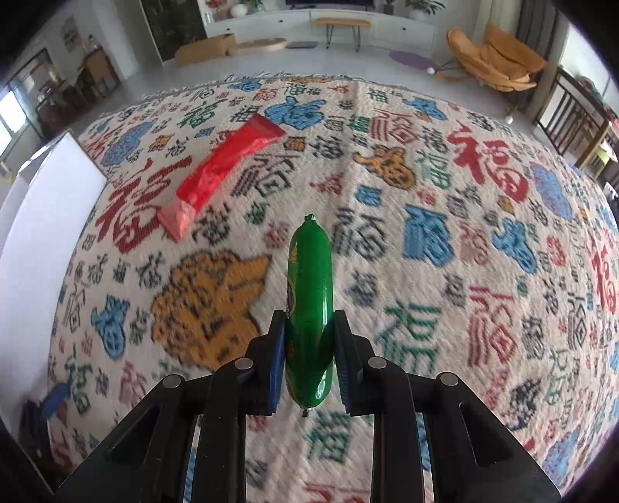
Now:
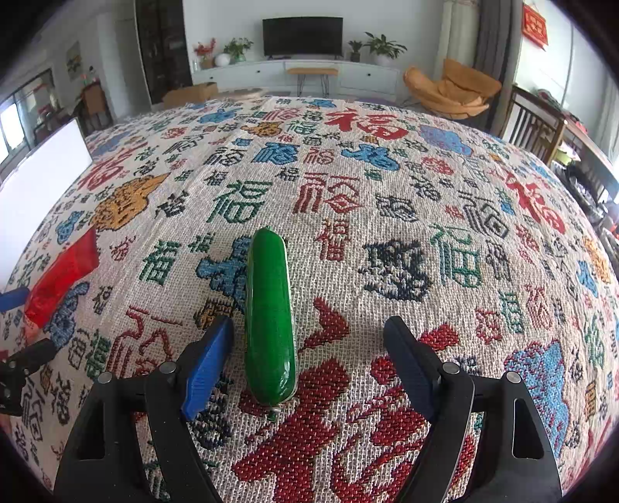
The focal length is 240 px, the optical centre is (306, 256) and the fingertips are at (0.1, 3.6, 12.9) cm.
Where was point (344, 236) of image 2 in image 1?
[501, 388]
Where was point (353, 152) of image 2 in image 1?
[501, 238]
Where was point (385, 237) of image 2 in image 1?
[524, 381]
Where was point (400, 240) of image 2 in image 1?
[531, 380]
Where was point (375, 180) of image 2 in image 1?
[523, 297]
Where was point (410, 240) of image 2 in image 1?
[536, 379]
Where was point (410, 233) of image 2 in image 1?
[538, 372]
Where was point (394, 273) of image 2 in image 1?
[520, 411]
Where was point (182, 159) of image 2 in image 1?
[279, 223]
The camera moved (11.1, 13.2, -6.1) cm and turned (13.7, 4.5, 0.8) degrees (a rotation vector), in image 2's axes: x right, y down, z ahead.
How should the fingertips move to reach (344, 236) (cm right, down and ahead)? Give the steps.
Match in image 1: (501, 388)
Lens distortion: too large to triangulate
Depth by eye ≈ 15.8 cm
Right of the camera = (x - centre x) * depth / focal length = (344 - 306) * 15.8 / 240 = 2.5 cm
Down from the camera = (y - centre y) * depth / focal length = (236 - 256) * 15.8 / 240 = -1.3 cm
From the fingertips = (right, down, depth) - fingertips = (2.5, -1.3, 15.8) - (0.1, 3.6, 12.9) = (2.4, -4.9, 2.9) cm
If I closed now, would that point be between the fingertips? no
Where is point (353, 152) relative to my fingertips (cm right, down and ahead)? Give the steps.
Match in image 1: (501, 238)
Lens distortion: noticeable, but triangulation still works here
Without the rotation = (501, 238) rotated by (-13.7, -4.5, -0.8) degrees = (473, 293)
Parallax in y = 293 - 152 = 141 px
Pixels from centre = 293 - 256 = 37 px
Depth = (focal length * move down - pixels from centre * move ahead) / parallax = (240 * 13.2 - 37 * (-6.1)) / 141 = (3168 - (-225.7)) / 141 = 3393.7 / 141 = 24.1 cm
Right of the camera ≈ 5.1 cm
Down from the camera ≈ -11.3 cm
From the fingertips = (right, down, depth) - fingertips = (5.1, -11.3, 24.1) - (0.1, 3.6, 12.9) = (5.0, -14.9, 11.2) cm
If I closed now, would that point be between the fingertips? no
